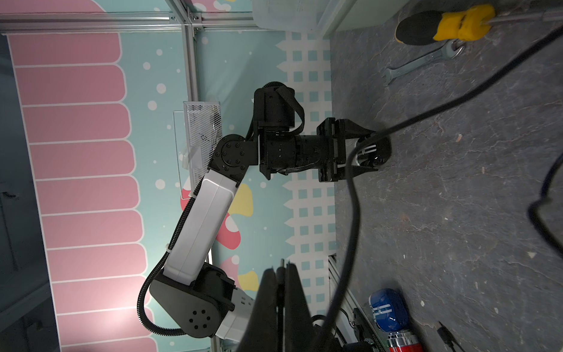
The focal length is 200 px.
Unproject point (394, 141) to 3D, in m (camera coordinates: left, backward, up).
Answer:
(-0.184, -0.330, 0.053)

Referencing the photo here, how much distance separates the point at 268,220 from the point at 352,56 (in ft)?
1.67

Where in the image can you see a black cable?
(355, 215)

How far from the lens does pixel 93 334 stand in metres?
0.69

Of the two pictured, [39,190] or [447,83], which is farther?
[39,190]

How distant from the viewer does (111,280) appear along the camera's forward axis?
2.212ft

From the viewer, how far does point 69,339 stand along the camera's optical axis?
0.69 meters

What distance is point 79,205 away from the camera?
636 millimetres

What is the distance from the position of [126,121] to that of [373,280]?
0.79m

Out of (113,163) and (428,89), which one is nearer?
(428,89)

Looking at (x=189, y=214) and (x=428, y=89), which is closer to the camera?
(x=428, y=89)

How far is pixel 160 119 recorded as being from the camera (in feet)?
2.05

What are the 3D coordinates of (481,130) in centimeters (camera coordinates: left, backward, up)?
(-19.8, -20.1, 4.2)

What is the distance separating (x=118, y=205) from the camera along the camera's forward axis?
0.65 meters

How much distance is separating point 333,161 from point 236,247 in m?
0.50

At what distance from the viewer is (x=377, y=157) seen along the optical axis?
337 millimetres

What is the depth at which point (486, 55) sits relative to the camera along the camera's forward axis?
190 millimetres

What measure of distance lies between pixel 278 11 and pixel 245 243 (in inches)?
24.26
